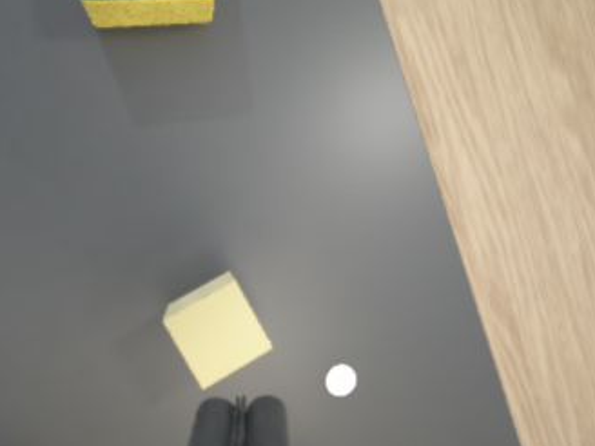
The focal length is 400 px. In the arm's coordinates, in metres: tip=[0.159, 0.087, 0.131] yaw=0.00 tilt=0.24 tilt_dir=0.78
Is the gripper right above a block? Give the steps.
Block: pixel (216, 330)
Going straight down, the gripper lands at: (224, 345)
Offset right in the image ≈ -0.003 m
Offset up in the image ≈ 0.007 m
Image right, in the arm's axes = (cos(yaw), sin(yaw)) = (cos(0.00), sin(0.00)) = (1.000, 0.000)
Image up, in the arm's axes = (-sin(yaw), cos(yaw)) = (0.000, 1.000)
Move = offset right × image right + offset up × image up = -0.003 × (1.000, 0.000) + 0.007 × (0.000, 1.000) = (-0.003, 0.007) m
Target = tip + move = (0.159, 0.087) + (-0.003, 0.007) = (0.156, 0.094) m
Distance to move = √((-0.003)² + 0.007²) = 0.008 m
Lined up (within 0.02 m)? 0.008 < 0.02, so yes
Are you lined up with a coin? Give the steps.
Coin: pixel (340, 379)
Going straight down, the gripper lands at: (224, 345)
Offset right in the image ≈ 0.074 m
Offset up in the image ≈ -0.040 m
Image right, in the arm's axes = (cos(yaw), sin(yaw)) = (cos(0.00), sin(0.00)) = (1.000, 0.000)
Image up, in the arm's axes = (-sin(yaw), cos(yaw)) = (0.000, 1.000)
Move = offset right × image right + offset up × image up = 0.074 × (1.000, 0.000) + (-0.040) × (0.000, 1.000) = (0.074, -0.040) m
Target = tip + move = (0.159, 0.087) + (0.074, -0.040) = (0.233, 0.047) m
Distance to move = √(0.074² + (-0.040)²) = 0.084 m
Lined up (within 0.02 m)? 0.084 ≥ 0.02, so no
